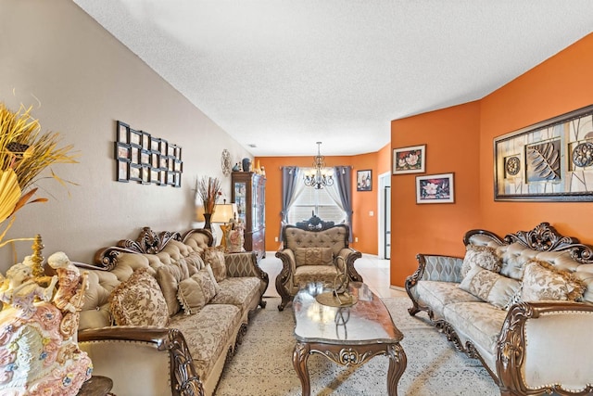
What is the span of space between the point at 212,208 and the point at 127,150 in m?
1.87

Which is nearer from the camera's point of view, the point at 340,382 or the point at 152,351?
the point at 152,351

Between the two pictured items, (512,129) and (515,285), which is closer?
(515,285)

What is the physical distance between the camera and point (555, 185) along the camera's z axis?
259 cm

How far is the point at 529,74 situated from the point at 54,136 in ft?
14.0

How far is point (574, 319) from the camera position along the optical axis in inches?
68.8

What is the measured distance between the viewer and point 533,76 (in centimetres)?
287

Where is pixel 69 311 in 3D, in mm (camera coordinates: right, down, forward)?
(-926, 462, 1107)

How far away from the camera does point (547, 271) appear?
2160 millimetres

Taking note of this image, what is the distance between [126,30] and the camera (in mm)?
2156

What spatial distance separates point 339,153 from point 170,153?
519 centimetres

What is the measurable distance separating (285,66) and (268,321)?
286cm

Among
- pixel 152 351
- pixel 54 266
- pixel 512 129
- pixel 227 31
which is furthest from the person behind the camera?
pixel 512 129

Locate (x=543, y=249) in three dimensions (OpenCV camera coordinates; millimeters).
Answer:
(2366, 488, 2596)

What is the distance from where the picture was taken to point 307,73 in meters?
2.87

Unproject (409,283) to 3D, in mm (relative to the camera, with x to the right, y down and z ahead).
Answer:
(1397, 1058, 3361)

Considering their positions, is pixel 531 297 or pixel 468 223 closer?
pixel 531 297

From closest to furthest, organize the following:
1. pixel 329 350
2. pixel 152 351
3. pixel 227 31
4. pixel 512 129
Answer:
1. pixel 152 351
2. pixel 329 350
3. pixel 227 31
4. pixel 512 129

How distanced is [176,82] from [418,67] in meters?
2.62

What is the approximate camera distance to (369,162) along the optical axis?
738 centimetres

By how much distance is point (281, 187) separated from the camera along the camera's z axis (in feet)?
25.8

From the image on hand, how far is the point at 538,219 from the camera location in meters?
2.81

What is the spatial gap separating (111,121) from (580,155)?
400 centimetres
